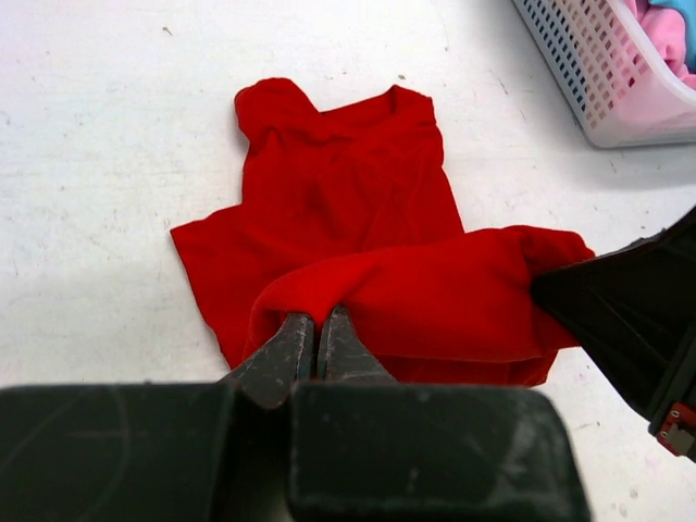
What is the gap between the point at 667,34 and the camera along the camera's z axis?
34.5 centimetres

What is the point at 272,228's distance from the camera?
291 millimetres

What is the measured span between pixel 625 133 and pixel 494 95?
0.407 ft

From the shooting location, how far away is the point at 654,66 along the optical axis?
32.4cm

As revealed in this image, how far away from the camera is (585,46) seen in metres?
0.39

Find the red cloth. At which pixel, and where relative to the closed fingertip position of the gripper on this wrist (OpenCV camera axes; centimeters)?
(348, 185), offset (1.2, -7.6, 16.7)

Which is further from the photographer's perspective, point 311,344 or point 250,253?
point 250,253

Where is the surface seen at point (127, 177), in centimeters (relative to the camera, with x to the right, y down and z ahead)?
(-14.5, -6.0, 29.1)

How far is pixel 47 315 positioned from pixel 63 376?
38 millimetres

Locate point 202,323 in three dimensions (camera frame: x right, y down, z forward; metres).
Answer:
(-0.085, 0.036, 0.266)

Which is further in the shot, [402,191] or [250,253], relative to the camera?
[402,191]

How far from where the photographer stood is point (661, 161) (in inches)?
17.43

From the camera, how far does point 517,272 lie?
0.673ft

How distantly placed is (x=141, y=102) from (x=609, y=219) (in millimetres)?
412

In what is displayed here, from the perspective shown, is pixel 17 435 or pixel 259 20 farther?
pixel 259 20

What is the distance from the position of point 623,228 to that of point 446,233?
7.61 inches

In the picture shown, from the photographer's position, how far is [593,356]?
0.587 ft

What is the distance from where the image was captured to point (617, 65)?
361 millimetres
